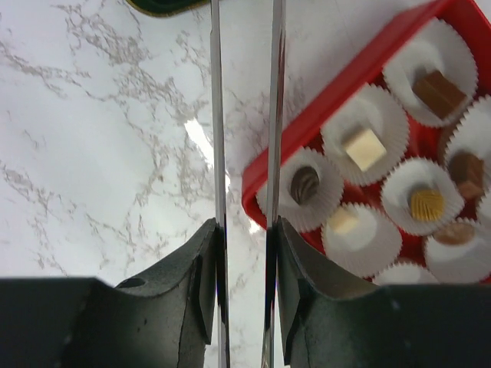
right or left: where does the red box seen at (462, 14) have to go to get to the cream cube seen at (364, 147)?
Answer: left
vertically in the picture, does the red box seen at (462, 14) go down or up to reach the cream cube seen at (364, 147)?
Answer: down
